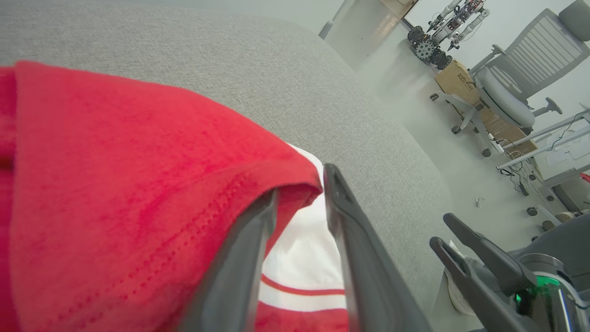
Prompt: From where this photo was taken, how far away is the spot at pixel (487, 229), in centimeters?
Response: Roughly 123.1 centimeters

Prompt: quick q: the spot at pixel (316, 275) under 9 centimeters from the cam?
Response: No

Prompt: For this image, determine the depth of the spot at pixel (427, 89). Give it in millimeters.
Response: Roughly 2235 millimeters

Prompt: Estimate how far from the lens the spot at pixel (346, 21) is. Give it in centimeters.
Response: Roughly 222.4 centimeters

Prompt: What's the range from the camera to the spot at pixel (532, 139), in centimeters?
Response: Roughly 204.3 centimeters

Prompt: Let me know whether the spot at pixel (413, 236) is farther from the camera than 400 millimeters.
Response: No

